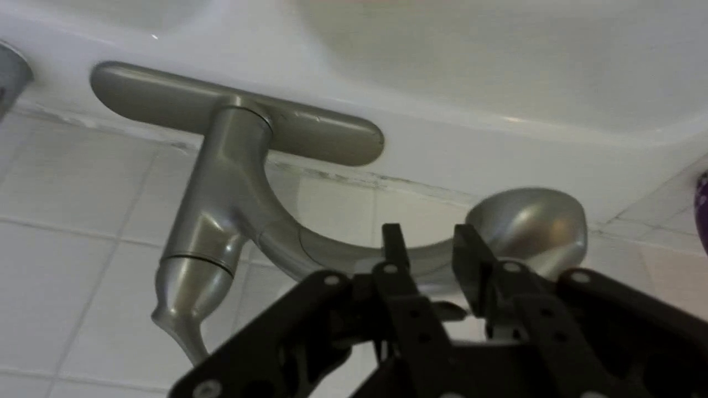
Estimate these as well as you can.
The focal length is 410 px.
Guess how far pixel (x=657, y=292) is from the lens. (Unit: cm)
49.9
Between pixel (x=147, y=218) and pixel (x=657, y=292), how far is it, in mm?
584
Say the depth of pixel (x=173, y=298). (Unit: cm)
26.8
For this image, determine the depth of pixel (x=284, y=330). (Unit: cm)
9.8
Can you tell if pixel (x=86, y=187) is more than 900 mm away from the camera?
Nope
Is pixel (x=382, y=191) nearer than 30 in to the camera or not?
Yep
